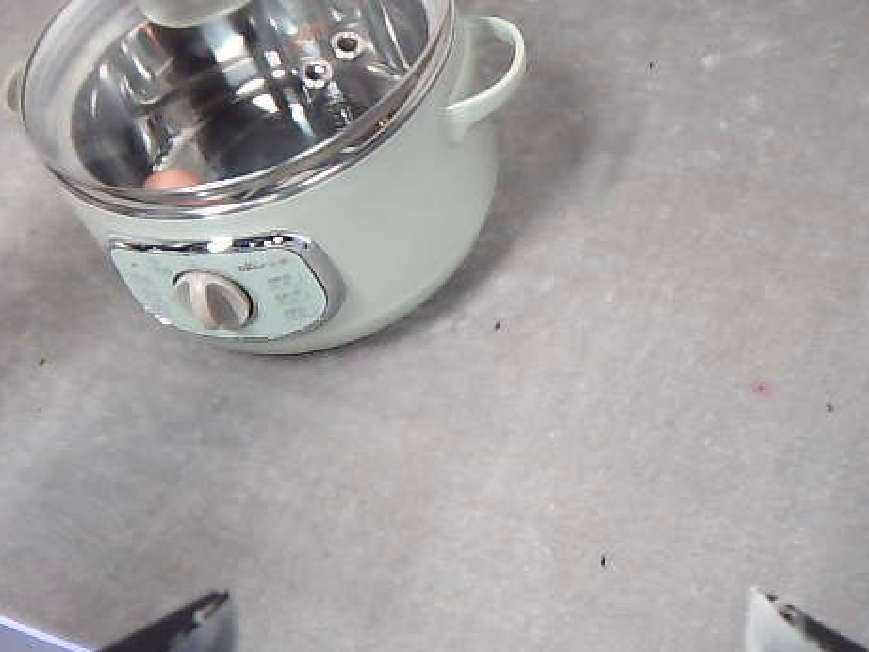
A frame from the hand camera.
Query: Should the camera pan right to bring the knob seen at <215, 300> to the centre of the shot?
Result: No.
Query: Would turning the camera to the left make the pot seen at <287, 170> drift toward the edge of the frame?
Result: No.
